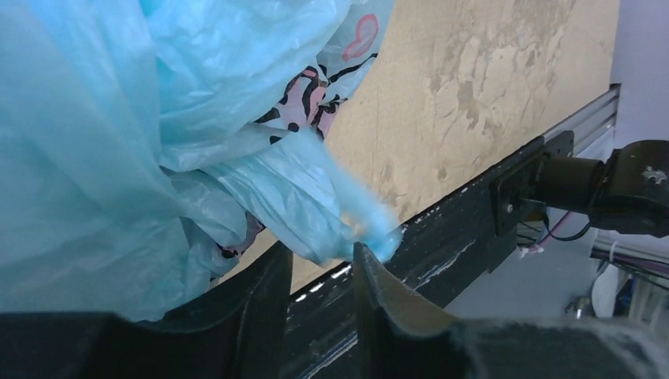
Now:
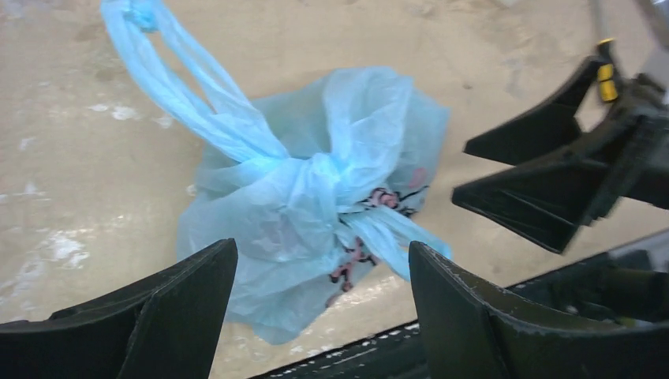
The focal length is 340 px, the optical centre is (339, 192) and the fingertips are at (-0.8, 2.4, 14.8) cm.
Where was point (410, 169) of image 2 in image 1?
[354, 18]
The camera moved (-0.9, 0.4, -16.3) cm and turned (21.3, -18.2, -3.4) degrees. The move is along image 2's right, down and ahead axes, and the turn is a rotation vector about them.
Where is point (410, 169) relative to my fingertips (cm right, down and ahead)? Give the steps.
In image 1: (354, 18)
Lens distortion: small
Corrected for the turn = (354, 18) rotated by (-21.3, 18.2, 3.4) degrees = (467, 156)
Shift in x = 467 − 410 = 57 px
Pixels from centre = 467 − 339 = 128 px
Depth = (focal length × move right − pixels from centre × move ahead) ÷ shift = (340 × (-0.9) − 128 × (-16.3)) ÷ 57 = (-306 − (-2086.4)) ÷ 57 = 1780.4 ÷ 57 = 31.2 cm
Right of the camera = (x − centre x) × depth ÷ focal length = (410 − 339) × 31.2 ÷ 340 = 6.5 cm
Down from the camera = (y − centre y) × depth ÷ focal length = (169 − 192) × 31.2 ÷ 340 = -2.1 cm
Offset = (right, down, depth) − fingertips = (6.5, -2.1, 31.2) − (-0.8, 2.4, 14.8) = (7.3, -4.5, 16.4) cm
Between the fingers? no
